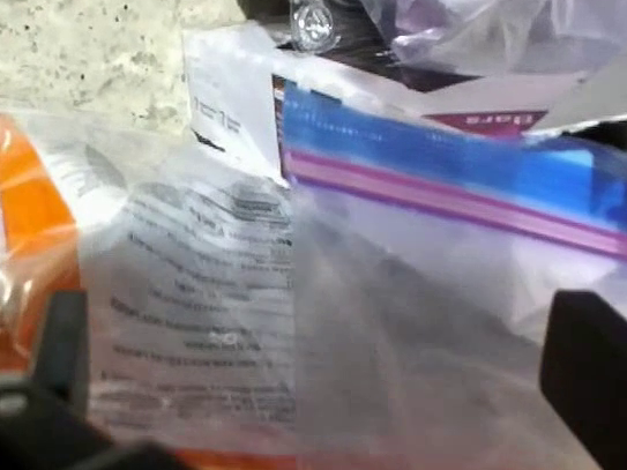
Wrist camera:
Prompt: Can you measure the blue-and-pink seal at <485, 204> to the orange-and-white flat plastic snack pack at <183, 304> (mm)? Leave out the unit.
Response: 85

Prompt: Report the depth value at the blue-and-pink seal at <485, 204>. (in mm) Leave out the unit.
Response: 211

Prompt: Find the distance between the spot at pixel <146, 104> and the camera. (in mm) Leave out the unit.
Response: 445

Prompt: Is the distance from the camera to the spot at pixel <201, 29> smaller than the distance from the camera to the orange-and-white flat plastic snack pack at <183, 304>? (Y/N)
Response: N

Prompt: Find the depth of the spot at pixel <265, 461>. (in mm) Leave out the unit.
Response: 197

